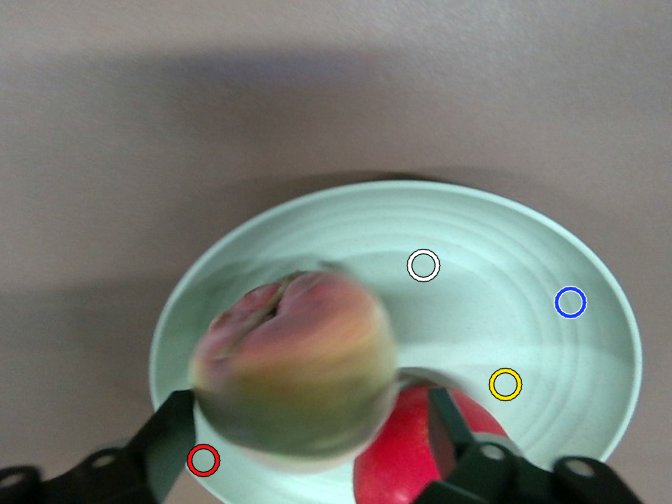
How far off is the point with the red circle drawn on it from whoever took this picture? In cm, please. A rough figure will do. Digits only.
21

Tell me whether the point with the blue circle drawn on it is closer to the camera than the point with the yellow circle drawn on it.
Yes.

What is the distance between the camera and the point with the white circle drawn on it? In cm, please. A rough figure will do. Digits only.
18

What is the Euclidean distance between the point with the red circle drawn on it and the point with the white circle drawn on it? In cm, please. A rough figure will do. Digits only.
15

